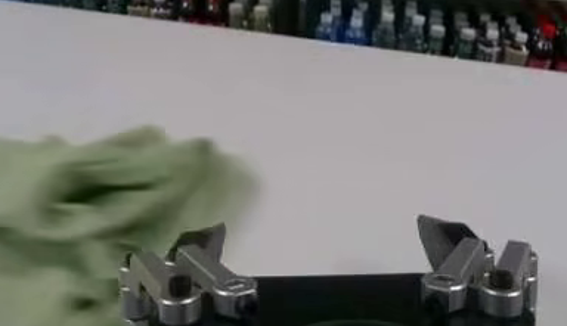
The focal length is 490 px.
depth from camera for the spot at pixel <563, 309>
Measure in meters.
0.289 meters from the camera.
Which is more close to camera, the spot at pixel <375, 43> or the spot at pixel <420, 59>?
The spot at pixel <420, 59> is nearer.
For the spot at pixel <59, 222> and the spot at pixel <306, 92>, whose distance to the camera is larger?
the spot at pixel <306, 92>
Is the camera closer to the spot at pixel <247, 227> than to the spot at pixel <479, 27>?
Yes.
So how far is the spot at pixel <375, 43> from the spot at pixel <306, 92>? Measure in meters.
Approximately 0.892 meters.
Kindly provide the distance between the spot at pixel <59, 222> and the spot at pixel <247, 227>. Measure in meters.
approx 0.121 meters
